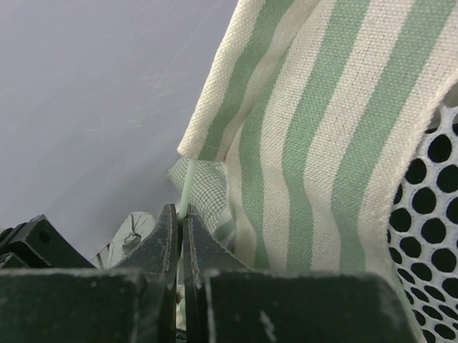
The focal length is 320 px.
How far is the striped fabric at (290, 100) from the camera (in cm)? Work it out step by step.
Actual span: about 8.2 cm
Edges: (211, 69), (414, 150)
Apparent span = sqrt((414 - 211)^2 + (150 - 69)^2) = 219 px
Distance from the camera = focal length * actual span / apparent span = 320 * 8.2 / 219 = 12.0 cm
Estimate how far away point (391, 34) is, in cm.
11.4
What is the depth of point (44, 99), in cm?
47.9
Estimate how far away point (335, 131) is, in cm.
12.9
